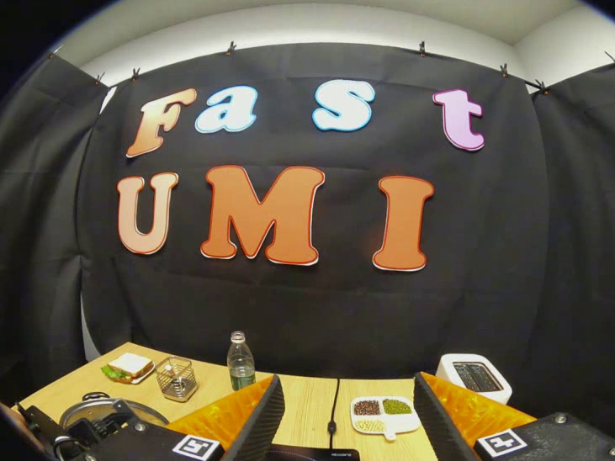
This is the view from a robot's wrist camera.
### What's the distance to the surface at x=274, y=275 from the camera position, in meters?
0.708 meters

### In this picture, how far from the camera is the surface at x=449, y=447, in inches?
2.3 inches

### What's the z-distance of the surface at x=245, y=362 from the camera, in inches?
20.2 inches

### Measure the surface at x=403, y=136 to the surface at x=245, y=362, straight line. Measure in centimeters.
76.8 centimeters

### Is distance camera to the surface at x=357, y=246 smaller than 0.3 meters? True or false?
False

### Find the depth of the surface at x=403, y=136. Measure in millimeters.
690 millimeters

